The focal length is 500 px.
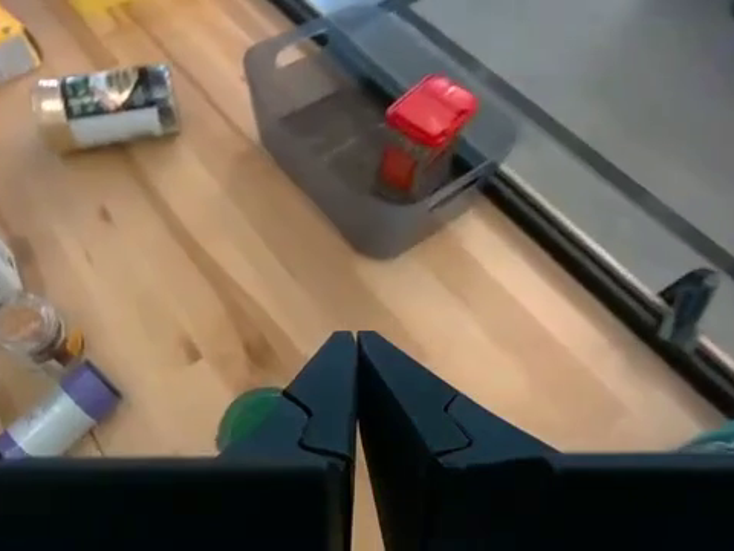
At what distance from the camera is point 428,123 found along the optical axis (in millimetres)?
364

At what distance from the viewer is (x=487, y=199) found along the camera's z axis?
0.446 metres

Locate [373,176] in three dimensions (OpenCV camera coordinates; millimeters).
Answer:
(5, -85, 435)

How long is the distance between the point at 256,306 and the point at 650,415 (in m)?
0.290

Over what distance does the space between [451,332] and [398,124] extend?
6.20 inches

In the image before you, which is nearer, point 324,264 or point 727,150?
point 324,264

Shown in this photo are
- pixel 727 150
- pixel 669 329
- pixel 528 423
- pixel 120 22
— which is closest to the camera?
pixel 528 423

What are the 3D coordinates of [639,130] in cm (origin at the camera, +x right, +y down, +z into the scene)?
(92.9, -49.6, 179.7)

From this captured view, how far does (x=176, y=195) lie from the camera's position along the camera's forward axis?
16.08 inches

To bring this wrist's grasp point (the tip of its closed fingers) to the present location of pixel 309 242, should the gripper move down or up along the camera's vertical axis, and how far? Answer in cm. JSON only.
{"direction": "up", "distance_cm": 4.5}

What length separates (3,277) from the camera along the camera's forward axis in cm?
31.8

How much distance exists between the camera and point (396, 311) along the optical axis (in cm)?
38.2

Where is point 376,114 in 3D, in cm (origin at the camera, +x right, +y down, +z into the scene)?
(0.8, -15.5, 48.3)

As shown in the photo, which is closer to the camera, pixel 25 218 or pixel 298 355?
pixel 298 355

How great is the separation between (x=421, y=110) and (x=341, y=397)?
1.079 ft

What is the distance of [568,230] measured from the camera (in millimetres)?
423

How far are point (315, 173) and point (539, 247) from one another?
19.4 cm

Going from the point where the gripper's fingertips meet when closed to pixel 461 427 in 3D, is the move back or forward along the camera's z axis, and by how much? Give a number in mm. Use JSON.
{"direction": "back", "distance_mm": 43}

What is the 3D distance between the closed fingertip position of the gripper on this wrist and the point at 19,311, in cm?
27.3

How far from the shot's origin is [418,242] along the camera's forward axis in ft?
1.341

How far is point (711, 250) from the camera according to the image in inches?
61.87

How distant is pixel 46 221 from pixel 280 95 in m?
0.226

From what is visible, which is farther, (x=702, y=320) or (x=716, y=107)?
(x=716, y=107)

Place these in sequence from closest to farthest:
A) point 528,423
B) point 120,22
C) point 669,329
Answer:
point 528,423 → point 669,329 → point 120,22

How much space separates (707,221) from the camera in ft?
5.341

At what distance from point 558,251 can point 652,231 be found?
4.466ft

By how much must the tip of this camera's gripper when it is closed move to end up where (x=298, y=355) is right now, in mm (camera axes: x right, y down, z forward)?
(-49, 39, 245)
